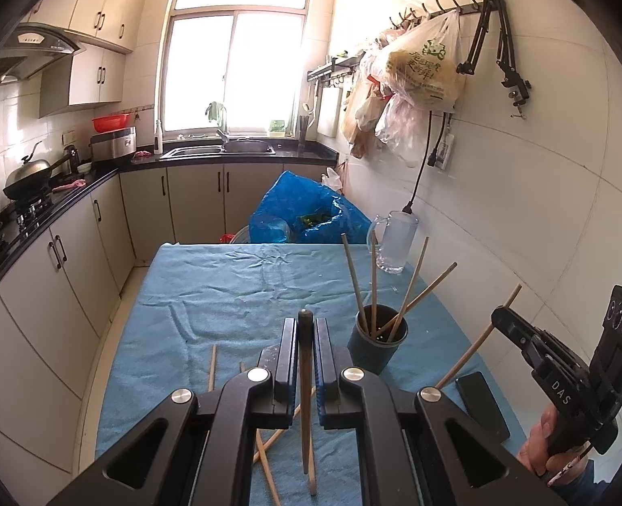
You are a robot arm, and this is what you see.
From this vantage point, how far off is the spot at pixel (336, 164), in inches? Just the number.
59.9
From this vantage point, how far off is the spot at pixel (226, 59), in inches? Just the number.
57.6
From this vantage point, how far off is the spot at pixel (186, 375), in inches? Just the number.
12.3
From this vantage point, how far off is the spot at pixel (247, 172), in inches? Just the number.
56.4
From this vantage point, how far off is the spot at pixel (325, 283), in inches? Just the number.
22.2
